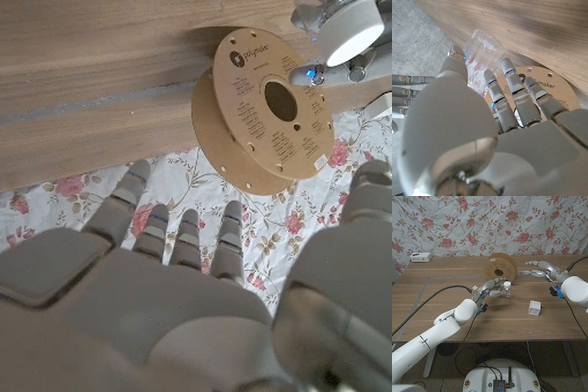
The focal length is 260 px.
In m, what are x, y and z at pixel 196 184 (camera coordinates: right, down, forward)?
(0.004, -0.028, 0.664)

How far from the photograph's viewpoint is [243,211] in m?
0.670

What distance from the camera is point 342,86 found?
61.6cm

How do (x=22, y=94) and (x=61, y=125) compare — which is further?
(x=61, y=125)

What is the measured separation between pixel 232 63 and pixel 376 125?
728 mm

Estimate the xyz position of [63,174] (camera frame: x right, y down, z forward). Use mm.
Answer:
(-286, -42, 584)

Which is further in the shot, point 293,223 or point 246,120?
point 293,223

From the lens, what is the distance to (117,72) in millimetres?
347

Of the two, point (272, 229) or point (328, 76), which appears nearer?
point (328, 76)

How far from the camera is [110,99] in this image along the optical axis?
0.393 m

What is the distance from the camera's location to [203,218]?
2.137 ft

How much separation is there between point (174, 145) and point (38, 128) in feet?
0.931

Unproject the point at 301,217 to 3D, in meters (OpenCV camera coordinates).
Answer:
(0.294, 0.056, 0.691)

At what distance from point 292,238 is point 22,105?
62.2 cm

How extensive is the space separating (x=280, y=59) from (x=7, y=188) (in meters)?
0.575

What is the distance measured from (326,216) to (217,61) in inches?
22.37

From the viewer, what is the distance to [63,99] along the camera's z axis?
1.197ft

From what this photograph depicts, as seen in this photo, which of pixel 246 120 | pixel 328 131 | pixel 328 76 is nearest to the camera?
pixel 328 76

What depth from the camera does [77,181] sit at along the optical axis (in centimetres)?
61.5

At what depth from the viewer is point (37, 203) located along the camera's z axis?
1.960ft

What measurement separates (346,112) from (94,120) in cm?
73.8

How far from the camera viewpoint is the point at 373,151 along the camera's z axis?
0.775 m

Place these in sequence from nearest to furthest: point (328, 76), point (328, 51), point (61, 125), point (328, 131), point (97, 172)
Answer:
point (328, 51) → point (328, 76) → point (328, 131) → point (61, 125) → point (97, 172)
